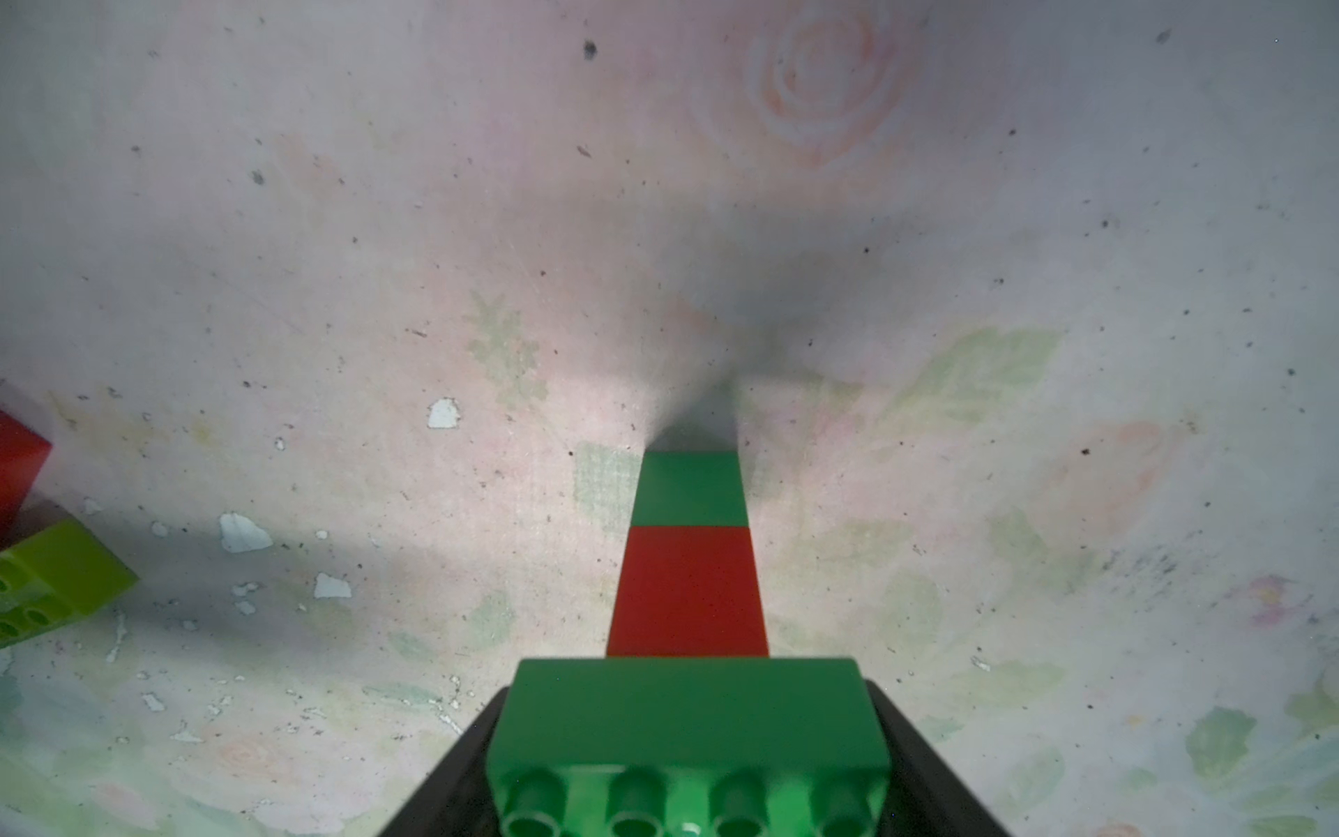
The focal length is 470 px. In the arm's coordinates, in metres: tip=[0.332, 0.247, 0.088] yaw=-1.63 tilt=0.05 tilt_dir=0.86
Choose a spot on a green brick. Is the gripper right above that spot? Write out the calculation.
Green brick: at (690, 486)
Going straight down, the gripper lands at: (687, 486)
Gap right in the picture ≈ 0.001 m
Gap up in the picture ≈ 0.013 m
Picture right, in the arm's axes = (cos(yaw), sin(yaw)) = (cos(-1.63), sin(-1.63)) = (-0.059, -0.998)
Picture up, in the arm's axes = (-sin(yaw), cos(yaw)) = (0.998, -0.059)
Move = gap right × picture right + gap up × picture up = 0.001 × (-0.059, -0.998) + 0.013 × (0.998, -0.059) = (0.013, -0.002) m
Target = tip + move = (0.332, 0.247) + (0.013, -0.002) = (0.345, 0.245) m
Length of the move = √(0.013² + (-0.002)²) = 0.013 m
Lined up (within 0.02 m)? 0.013 < 0.02, so yes
